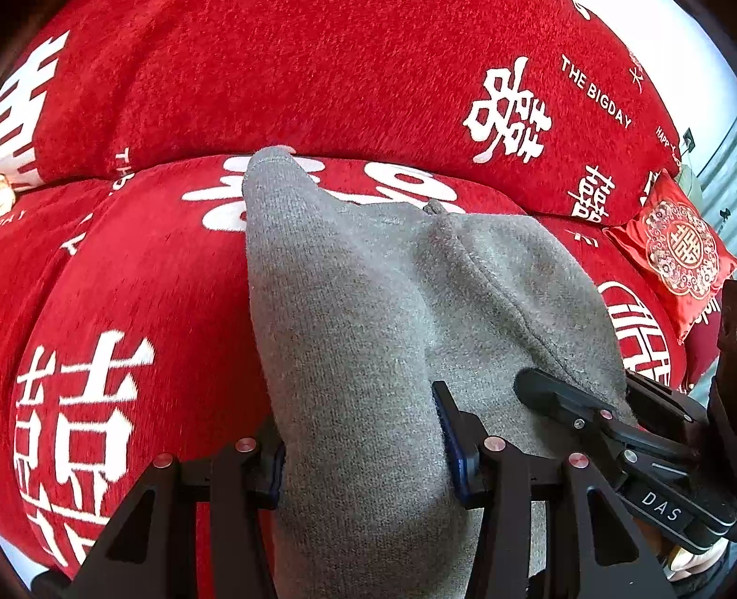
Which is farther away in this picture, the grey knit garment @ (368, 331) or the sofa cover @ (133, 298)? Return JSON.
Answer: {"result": "sofa cover"}
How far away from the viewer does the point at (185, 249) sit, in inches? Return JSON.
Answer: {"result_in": 8.6}
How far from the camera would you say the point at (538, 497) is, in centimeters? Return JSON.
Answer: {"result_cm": 5.8}
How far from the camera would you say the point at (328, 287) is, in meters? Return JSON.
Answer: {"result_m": 0.100}
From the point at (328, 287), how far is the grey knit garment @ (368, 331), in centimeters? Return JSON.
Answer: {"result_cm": 2.1}
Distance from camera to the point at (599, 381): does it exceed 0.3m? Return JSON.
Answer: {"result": false}
